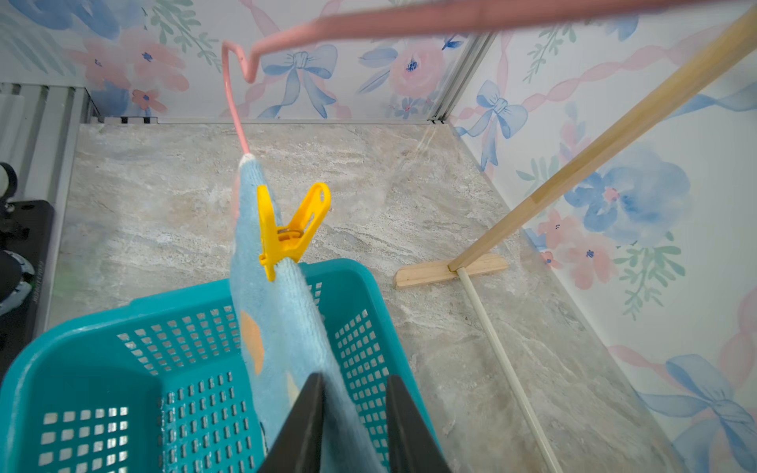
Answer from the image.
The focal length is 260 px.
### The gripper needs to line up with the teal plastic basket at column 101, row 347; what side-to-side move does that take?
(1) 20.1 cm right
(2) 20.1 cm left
(2)

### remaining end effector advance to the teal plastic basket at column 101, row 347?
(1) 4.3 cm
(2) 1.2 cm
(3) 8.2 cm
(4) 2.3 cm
(3)

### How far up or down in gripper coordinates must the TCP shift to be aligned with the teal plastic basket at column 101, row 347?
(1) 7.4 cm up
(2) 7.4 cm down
(2)

